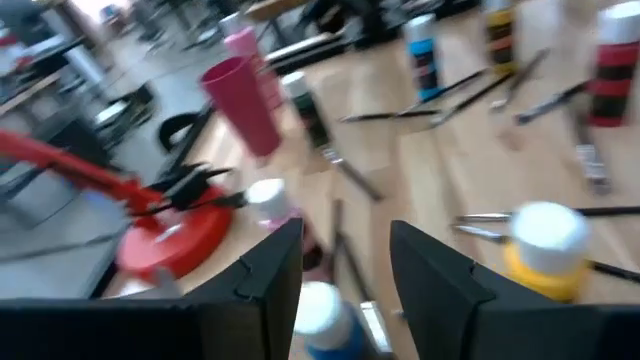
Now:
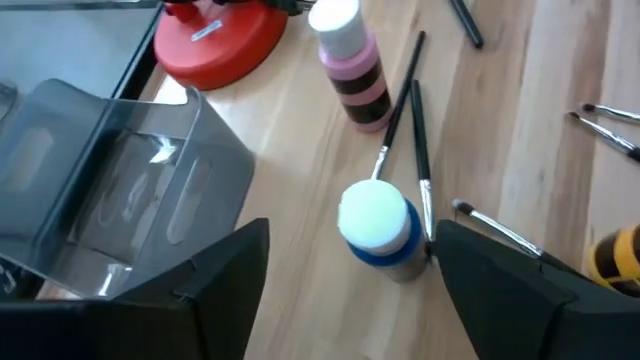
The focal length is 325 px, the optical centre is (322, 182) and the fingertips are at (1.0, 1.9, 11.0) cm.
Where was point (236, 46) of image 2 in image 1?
[194, 239]
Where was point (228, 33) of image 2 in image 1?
[187, 230]
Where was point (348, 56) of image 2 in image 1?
[282, 216]
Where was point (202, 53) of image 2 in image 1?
[165, 250]
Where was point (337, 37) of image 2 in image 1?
[271, 203]
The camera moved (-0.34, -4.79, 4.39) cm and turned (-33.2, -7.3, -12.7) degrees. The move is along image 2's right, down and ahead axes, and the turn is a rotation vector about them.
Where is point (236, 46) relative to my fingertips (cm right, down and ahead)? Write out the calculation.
Same point in image 1: (194, 239)
Lens distortion: small
With the camera's turn undone = (194, 239) rotated by (33.2, 7.3, 12.7) degrees = (243, 17)
Parallax in y = 17 - 46 = -29 px
Pixels from centre = 17 - 182 = -165 px
Depth = (focal length * move down - pixels from centre * move ahead) / parallax = (325 * (-4.79) - (-165) * 4.39) / (-29) = (-1556.75 - (-724.35)) / (-29) = -832.4 / (-29) = 28.7 cm
Right of the camera = (x - centre x) * depth / focal length = (236 - 322) * 28.7 / 325 = -7.6 cm
Down from the camera = (y - centre y) * depth / focal length = (46 - 182) * 28.7 / 325 = -12.0 cm
Offset = (right, down, depth) - fingertips = (-7.6, -12.0, 28.7) - (1.0, 1.9, 11.0) = (-8.6, -13.9, 17.7) cm
Is that point where the fingertips would close? no
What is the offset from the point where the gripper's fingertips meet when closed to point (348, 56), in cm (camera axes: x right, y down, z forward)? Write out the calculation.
Same point in image 1: (282, 216)
Lens distortion: small
With the camera's turn undone = (282, 216) rotated by (33.2, 7.3, 12.7) degrees = (338, 10)
Parallax in y = 10 - 56 = -46 px
Pixels from centre = 10 - 182 = -172 px
Depth = (focal length * move down - pixels from centre * move ahead) / parallax = (325 * (-4.79) - (-172) * 4.39) / (-46) = (-1556.75 - (-755.08)) / (-46) = -801.67 / (-46) = 17.4 cm
Right of the camera = (x - centre x) * depth / focal length = (348 - 322) * 17.4 / 325 = 1.4 cm
Down from the camera = (y - centre y) * depth / focal length = (56 - 182) * 17.4 / 325 = -6.7 cm
Offset = (right, down, depth) - fingertips = (1.4, -6.7, 17.4) - (1.0, 1.9, 11.0) = (0.4, -8.6, 6.4) cm
Is that point where the fingertips would close? no
